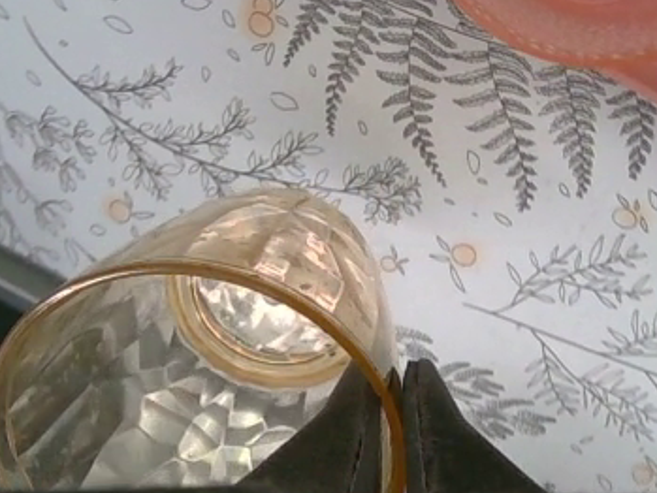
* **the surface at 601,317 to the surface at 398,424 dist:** 17.2 cm
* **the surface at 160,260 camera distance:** 13.0 cm
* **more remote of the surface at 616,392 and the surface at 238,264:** the surface at 616,392
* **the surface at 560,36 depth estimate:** 15.0 cm
